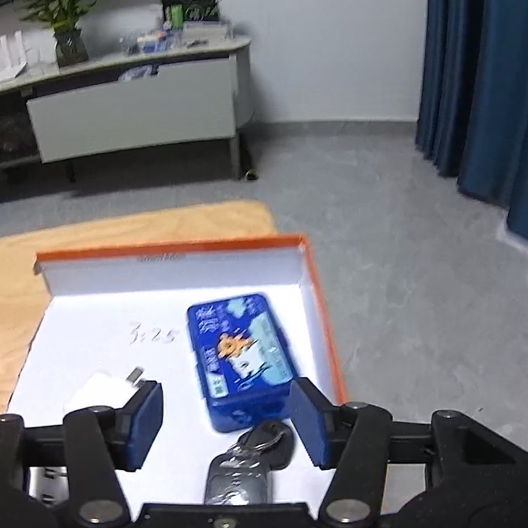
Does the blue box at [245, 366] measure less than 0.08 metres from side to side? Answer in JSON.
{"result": true}
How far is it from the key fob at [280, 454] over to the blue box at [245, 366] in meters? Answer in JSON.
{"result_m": 0.057}
